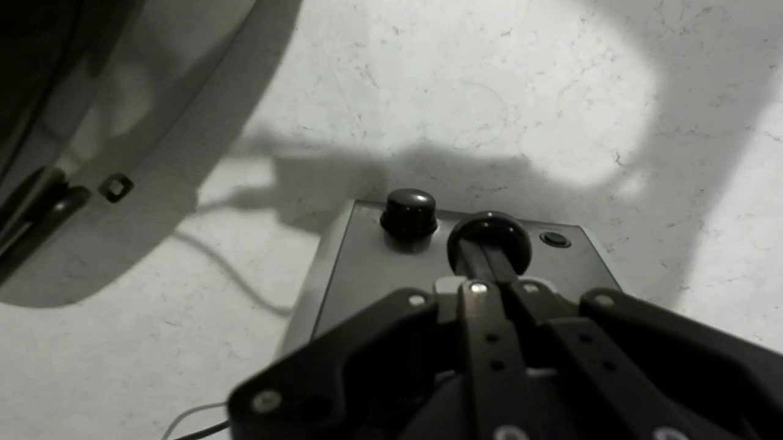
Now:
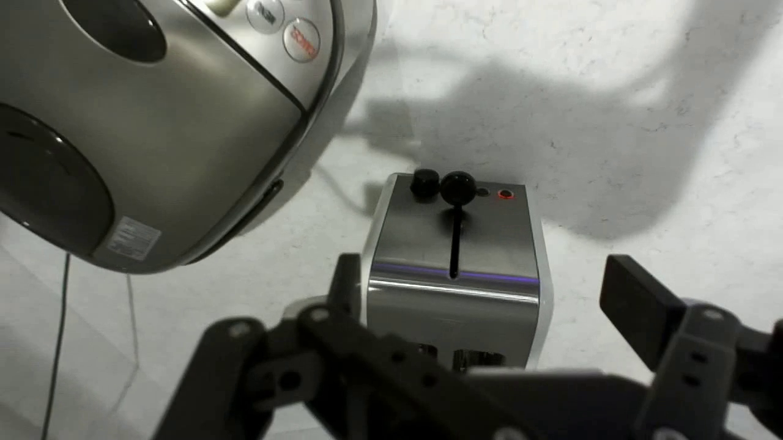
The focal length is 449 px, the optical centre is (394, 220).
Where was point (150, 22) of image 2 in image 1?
out of view
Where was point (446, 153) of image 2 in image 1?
[440, 168]
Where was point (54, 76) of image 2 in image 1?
out of view
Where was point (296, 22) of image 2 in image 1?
out of view
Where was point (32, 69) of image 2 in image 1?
out of view
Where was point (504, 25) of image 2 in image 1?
out of view
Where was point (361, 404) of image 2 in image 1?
on the gripper
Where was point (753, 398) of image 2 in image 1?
on the gripper
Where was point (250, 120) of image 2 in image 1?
out of view
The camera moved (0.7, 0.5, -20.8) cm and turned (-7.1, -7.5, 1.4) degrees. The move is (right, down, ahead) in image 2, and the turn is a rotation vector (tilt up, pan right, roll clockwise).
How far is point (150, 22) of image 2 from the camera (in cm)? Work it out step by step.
Match in image 1: out of view, so can't triangulate
Estimated depth: about 23.1 cm
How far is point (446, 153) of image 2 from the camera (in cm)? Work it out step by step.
Match in image 1: (440, 168)
Lens distortion: small
Corrected for the turn = (440, 168) rotated by (7.1, 7.5, -1.4) degrees = (500, 107)
Disparity in x = 500 - 446 = 54 px
Pixels from centre = 500 - 394 = 106 px
Depth = (focal length * move right - pixels from centre * move ahead) / disparity = (449 * 0.7 - 106 * (-20.8)) / 54 = (314.3 - (-2204.8)) / 54 = 2519.1 / 54 = 46.6 cm
